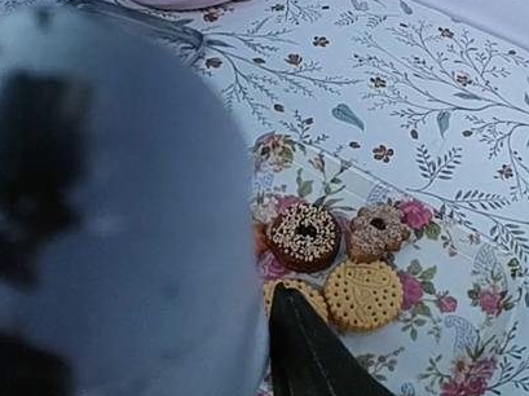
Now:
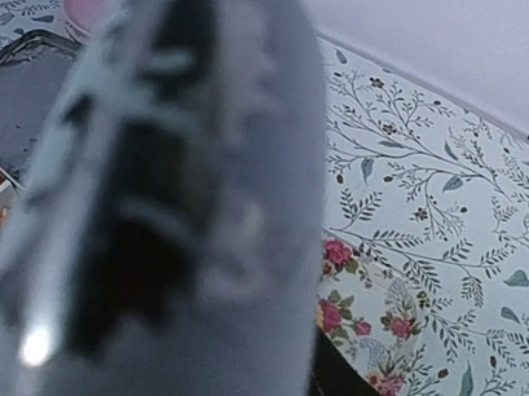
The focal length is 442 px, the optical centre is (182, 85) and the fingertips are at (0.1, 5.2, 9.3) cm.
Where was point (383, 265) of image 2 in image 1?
[469, 229]
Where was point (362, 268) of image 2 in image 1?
[445, 233]
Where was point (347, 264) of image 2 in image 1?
[428, 229]
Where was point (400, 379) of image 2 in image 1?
[491, 364]
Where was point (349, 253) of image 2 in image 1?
[430, 215]
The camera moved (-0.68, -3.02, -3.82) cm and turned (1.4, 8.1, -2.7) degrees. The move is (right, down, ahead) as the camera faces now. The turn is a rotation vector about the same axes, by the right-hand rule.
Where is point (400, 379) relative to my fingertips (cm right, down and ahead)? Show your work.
In image 1: (491, 364)
Lens distortion: significant, but it mostly cancels in the depth
Corrected for the turn = (491, 364) rotated by (-1.4, -8.1, 2.7) degrees = (397, 368)
Parallax in y = 368 - 379 = -11 px
Pixels from centre = 368 - 85 = 283 px
Depth = (focal length * move down - pixels from centre * move ahead) / parallax = (442 * (-3.02) - 283 * (-3.82)) / (-11) = (-1334.84 - (-1081.06)) / (-11) = -253.78 / (-11) = 23.1 cm
Right of the camera: about 15.0 cm
Down from the camera: about 20.3 cm
From the fingertips = (right, down, depth) - fingertips = (15.0, 20.3, 23.1) - (0.1, 5.2, 9.3) = (14.9, 15.1, 13.8) cm
Between the fingers? no
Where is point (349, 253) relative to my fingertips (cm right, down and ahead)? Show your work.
In image 1: (430, 215)
Lens distortion: significant, but it mostly cancels in the depth
Corrected for the turn = (430, 215) rotated by (-1.4, -8.1, 2.7) degrees = (349, 228)
Parallax in y = 228 - 253 = -25 px
Pixels from centre = 228 - 85 = 143 px
Depth = (focal length * move down - pixels from centre * move ahead) / parallax = (442 * (-3.02) - 143 * (-3.82)) / (-25) = (-1334.84 - (-546.26)) / (-25) = -788.58 / (-25) = 31.5 cm
Right of the camera: about 13.2 cm
Down from the camera: about 13.2 cm
From the fingertips = (right, down, depth) - fingertips = (13.2, 13.2, 31.5) - (0.1, 5.2, 9.3) = (13.1, 8.0, 22.2) cm
Between the fingers? no
